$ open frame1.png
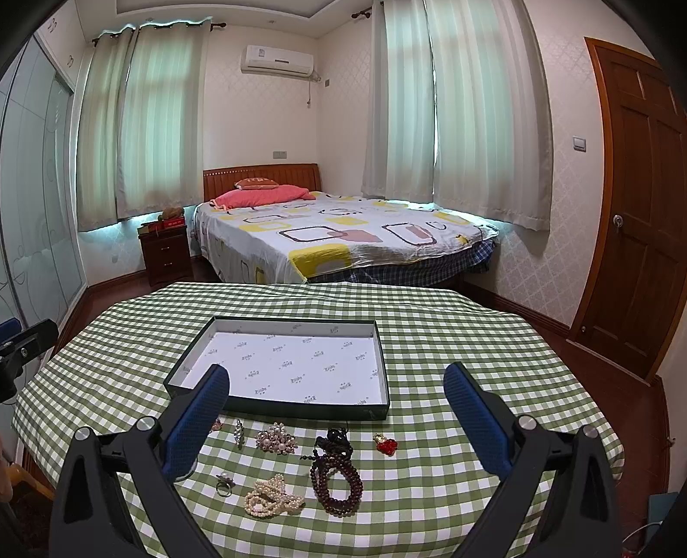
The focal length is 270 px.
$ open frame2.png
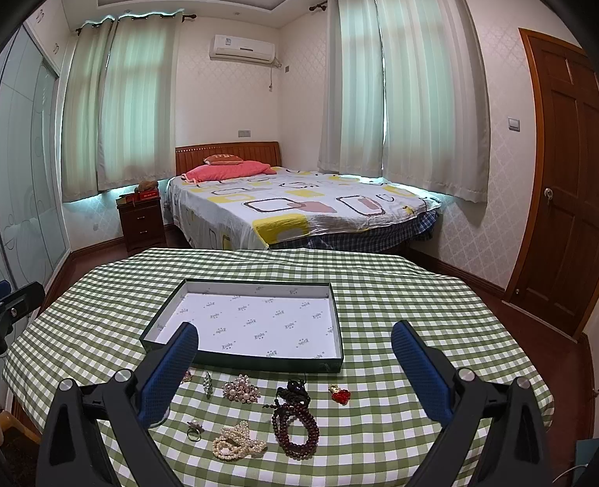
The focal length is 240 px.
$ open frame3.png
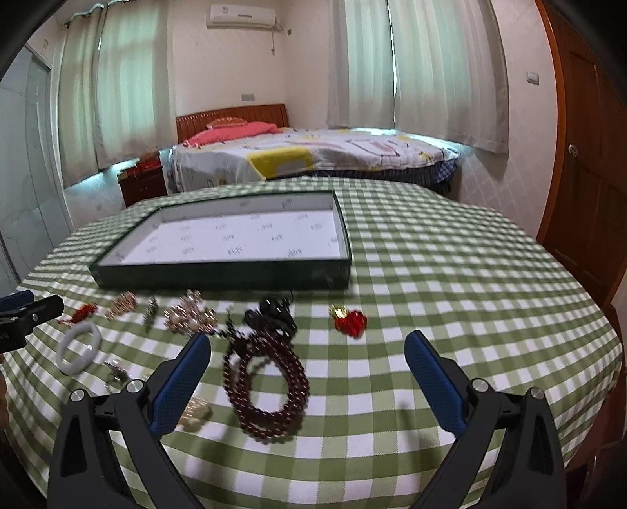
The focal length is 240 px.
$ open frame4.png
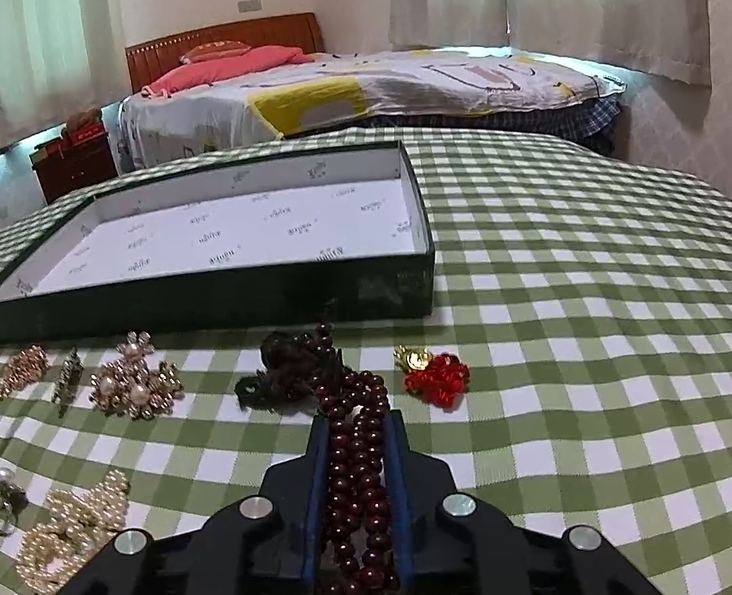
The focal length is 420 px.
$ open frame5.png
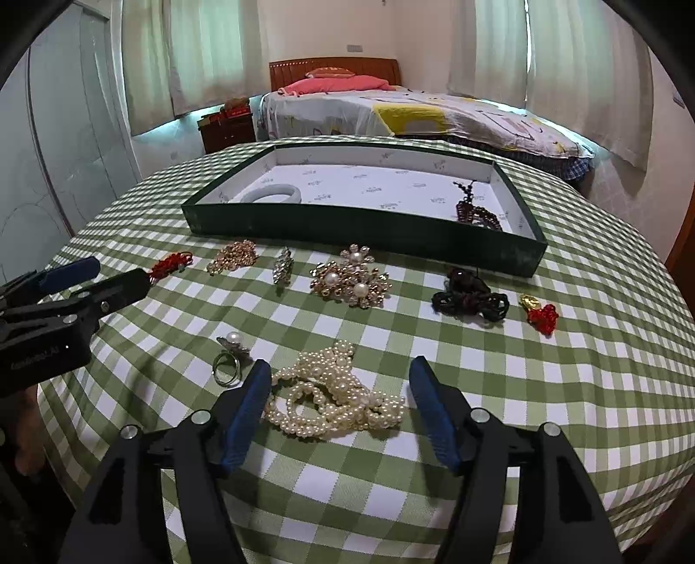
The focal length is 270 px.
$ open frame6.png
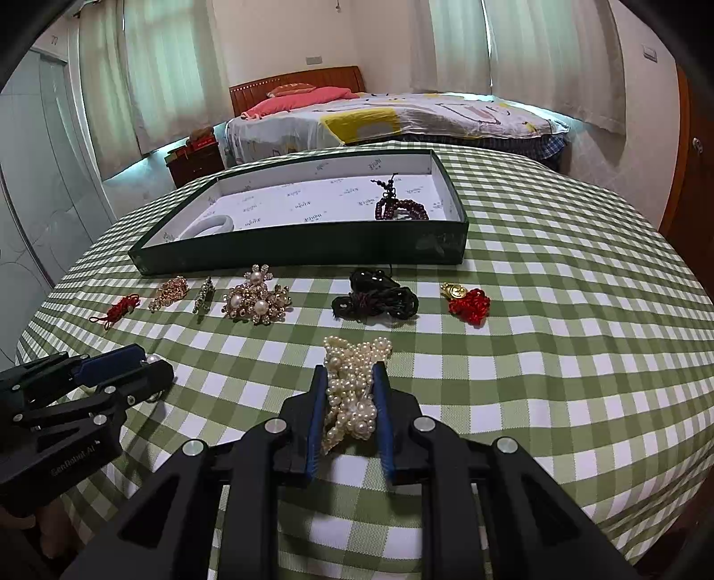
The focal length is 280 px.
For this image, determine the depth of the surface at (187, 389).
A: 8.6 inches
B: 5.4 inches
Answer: B
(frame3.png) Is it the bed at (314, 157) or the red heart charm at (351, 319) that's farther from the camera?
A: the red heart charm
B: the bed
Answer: B
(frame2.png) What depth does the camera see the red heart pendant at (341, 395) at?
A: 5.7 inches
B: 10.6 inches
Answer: B
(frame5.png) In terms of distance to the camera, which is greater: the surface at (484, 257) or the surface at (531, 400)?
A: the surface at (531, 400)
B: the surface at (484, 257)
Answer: B
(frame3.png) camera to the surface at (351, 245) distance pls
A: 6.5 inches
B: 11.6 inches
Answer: B
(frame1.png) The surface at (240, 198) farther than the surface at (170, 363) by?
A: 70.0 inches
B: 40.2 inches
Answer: A
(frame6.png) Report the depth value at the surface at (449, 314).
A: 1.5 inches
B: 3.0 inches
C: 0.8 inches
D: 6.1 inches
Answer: D
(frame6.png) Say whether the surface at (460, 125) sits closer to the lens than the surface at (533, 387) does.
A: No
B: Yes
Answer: A
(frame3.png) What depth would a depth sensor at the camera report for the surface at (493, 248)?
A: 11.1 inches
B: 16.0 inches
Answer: A
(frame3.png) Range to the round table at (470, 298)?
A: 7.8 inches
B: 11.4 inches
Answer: A
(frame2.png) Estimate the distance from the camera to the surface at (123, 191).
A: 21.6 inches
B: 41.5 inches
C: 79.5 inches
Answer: C
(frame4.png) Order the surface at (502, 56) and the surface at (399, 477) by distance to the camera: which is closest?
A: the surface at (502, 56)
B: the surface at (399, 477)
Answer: B
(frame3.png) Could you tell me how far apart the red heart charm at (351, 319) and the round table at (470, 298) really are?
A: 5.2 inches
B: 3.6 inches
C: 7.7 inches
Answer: A
